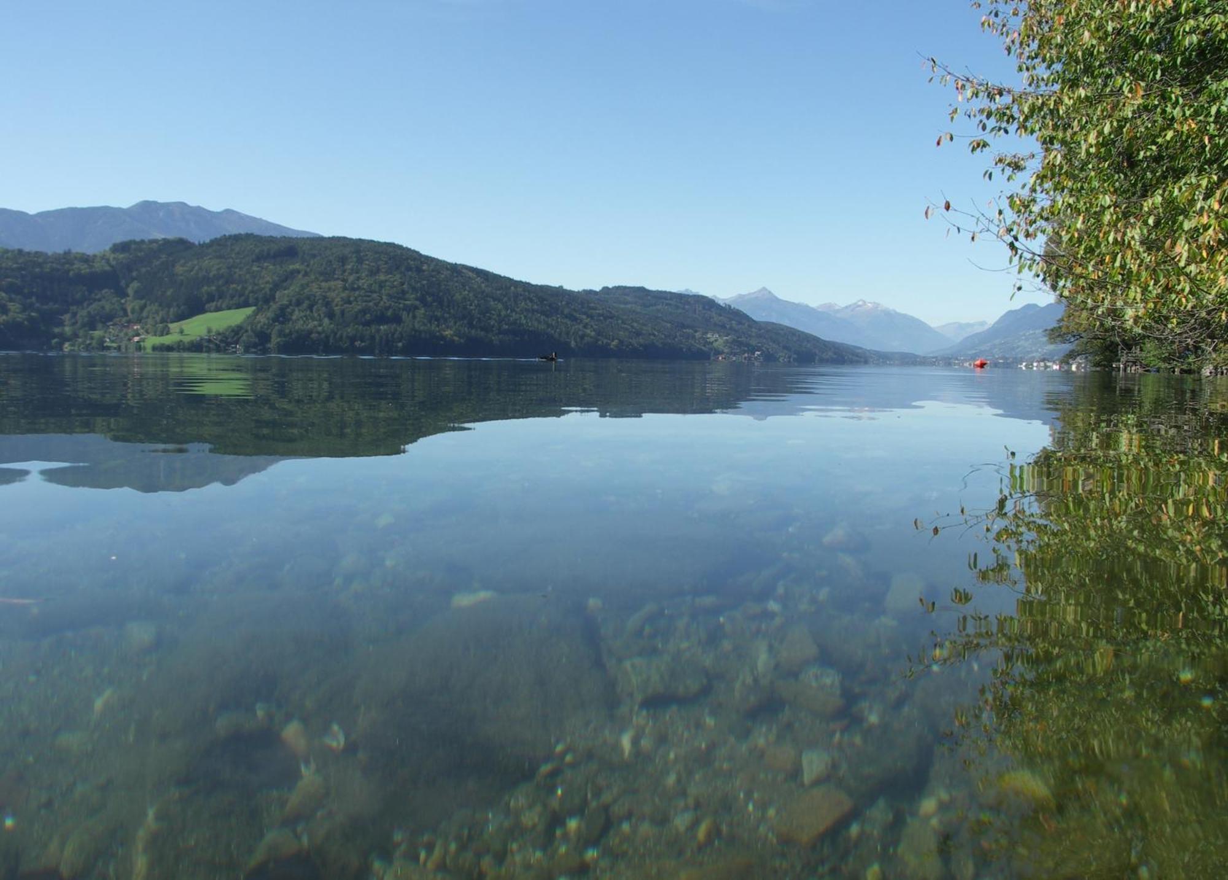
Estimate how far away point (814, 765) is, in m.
5.99
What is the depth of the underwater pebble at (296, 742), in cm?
616.4
